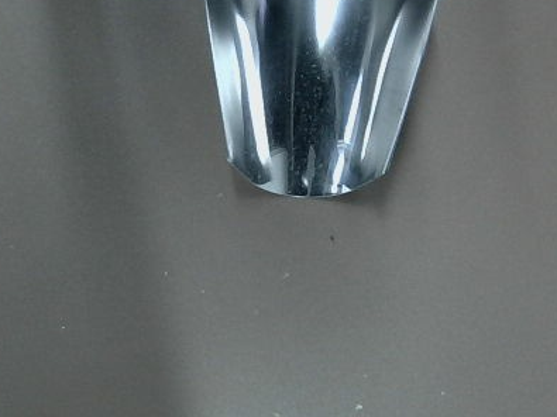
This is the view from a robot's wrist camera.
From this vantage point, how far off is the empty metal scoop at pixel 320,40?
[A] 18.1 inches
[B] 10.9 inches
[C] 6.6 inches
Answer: B
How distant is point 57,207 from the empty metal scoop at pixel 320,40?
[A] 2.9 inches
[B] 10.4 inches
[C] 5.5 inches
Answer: C
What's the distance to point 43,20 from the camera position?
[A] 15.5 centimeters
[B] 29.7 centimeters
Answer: B
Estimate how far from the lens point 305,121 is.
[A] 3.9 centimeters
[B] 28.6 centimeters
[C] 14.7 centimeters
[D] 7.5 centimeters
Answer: B
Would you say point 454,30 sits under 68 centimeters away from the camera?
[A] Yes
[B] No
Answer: A
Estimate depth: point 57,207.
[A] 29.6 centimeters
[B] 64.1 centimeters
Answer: A
